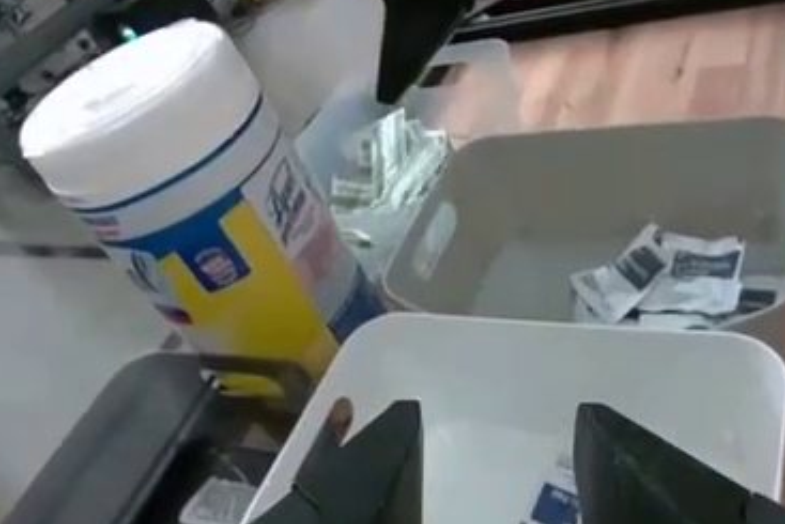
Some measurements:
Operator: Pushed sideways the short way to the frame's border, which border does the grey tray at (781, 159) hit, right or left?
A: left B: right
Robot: B
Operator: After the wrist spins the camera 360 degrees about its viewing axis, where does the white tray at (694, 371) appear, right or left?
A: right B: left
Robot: A
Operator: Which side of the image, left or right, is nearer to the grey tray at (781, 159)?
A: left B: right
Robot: B
